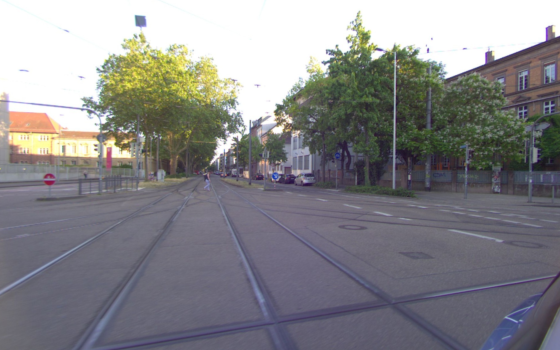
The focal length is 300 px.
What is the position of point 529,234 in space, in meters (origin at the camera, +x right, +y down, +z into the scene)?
(6.23, 1.42, 7.51)

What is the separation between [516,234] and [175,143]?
197 ft

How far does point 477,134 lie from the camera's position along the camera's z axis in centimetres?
2106

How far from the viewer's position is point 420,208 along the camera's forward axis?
12651 mm

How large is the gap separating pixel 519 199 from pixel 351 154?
22655mm

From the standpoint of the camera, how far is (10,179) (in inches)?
1485

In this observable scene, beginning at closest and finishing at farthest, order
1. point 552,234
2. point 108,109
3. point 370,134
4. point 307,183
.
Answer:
point 552,234
point 370,134
point 108,109
point 307,183

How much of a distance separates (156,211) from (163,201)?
14.1 ft

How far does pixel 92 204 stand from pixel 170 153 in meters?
33.1

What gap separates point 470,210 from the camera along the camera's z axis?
1230 cm

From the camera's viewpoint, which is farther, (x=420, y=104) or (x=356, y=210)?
(x=420, y=104)

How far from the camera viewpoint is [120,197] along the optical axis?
17.4 m

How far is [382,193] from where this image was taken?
21.6 m

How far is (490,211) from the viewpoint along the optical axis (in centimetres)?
1204

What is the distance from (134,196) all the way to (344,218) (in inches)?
530

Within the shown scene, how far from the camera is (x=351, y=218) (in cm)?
983

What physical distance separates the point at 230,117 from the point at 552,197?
43817mm

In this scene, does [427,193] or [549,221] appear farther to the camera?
[427,193]

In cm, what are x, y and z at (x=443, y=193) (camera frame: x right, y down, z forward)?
(1218, 131, 2227)

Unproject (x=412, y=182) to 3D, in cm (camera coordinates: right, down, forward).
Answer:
(1119, 61, 2514)

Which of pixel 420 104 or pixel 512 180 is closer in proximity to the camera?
pixel 512 180

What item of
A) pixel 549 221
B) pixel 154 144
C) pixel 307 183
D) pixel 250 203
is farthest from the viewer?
pixel 154 144

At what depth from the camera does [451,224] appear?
29.5 ft
